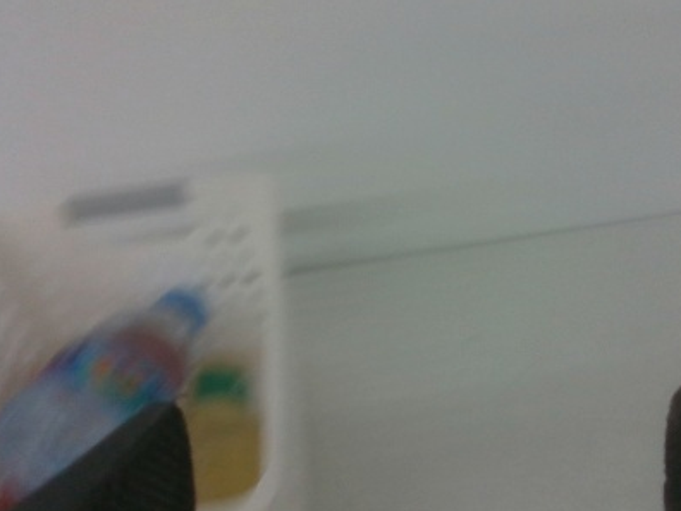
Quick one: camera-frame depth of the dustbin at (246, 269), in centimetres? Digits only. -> 49.9
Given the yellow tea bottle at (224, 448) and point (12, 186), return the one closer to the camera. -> yellow tea bottle at (224, 448)
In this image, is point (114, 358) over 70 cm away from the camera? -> No.
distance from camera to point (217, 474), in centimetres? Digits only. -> 43.1
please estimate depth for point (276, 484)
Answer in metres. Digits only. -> 0.298
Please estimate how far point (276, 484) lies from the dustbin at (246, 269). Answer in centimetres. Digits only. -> 21.8
